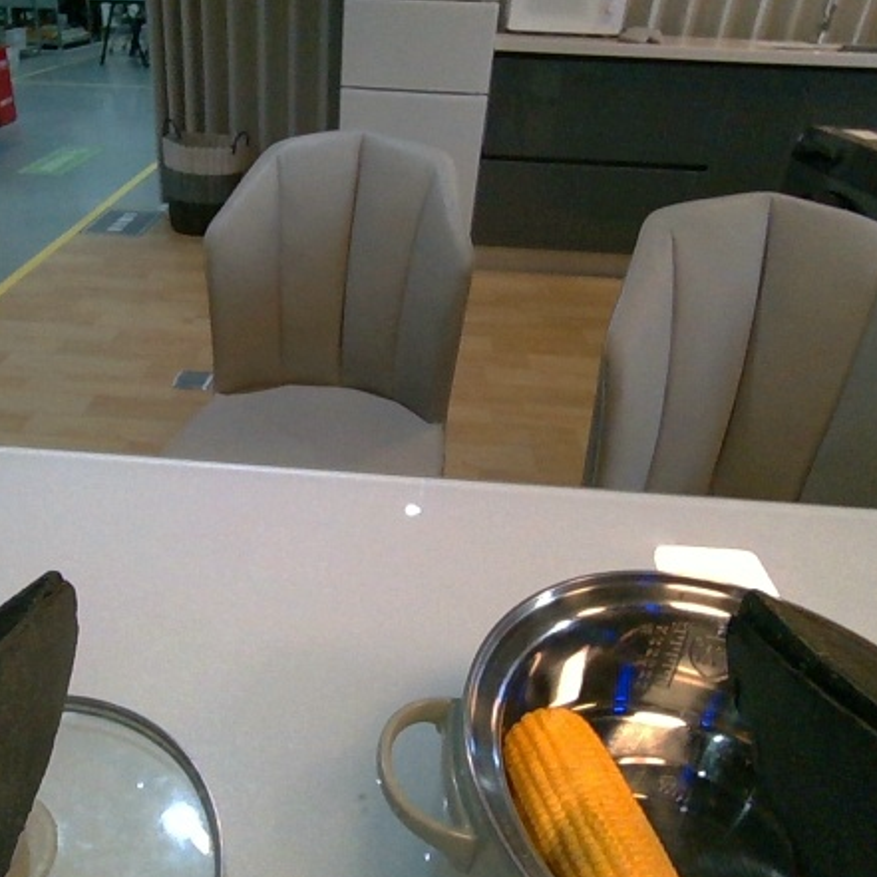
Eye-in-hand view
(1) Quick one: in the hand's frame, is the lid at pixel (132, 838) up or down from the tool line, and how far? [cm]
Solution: The TCP, moving up or down in the tool frame to center on the lid at pixel (132, 838), needs to go 33.8 cm down.
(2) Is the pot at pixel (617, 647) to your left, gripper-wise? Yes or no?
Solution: no
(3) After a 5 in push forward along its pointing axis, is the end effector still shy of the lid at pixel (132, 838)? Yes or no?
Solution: yes
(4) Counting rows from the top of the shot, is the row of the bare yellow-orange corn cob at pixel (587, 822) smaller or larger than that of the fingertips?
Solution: The row number is larger for the bare yellow-orange corn cob at pixel (587, 822).
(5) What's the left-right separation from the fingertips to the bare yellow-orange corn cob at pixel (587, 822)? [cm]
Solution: About 10.3 cm to the right, I think.
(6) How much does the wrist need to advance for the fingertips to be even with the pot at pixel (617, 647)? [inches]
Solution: 9.3 in in the pointing direction.
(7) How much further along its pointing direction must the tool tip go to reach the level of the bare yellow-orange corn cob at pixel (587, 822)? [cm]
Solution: Still 13.3 cm.
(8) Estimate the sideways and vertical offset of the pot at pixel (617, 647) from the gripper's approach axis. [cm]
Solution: Go 14.8 cm to the right and 23.9 cm down.
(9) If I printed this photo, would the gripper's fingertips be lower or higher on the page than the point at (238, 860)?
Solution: The gripper's fingertips are higher in the photo.
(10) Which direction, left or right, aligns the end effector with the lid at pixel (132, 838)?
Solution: From what I can see, left.
